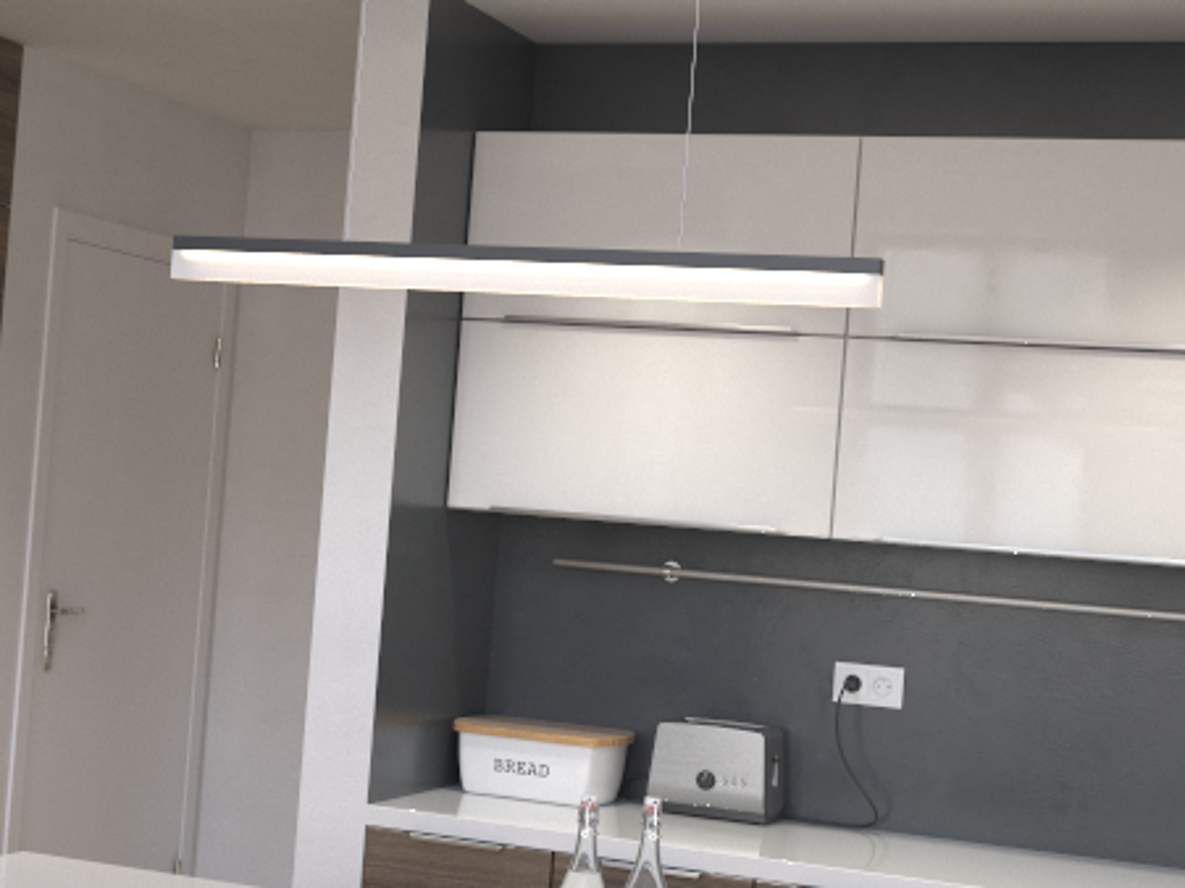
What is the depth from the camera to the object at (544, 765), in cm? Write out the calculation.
Edges: (458, 752), (624, 771)
Real span across the line of sight: about 35.7 cm
Apparent span = sqrt((624 - 458)^2 + (771 - 752)^2) = 167 px
Focal length: about 2330 px
Distance from the camera = focal length * real span / apparent span = 2330 * 35.7 / 167 = 498.1 cm
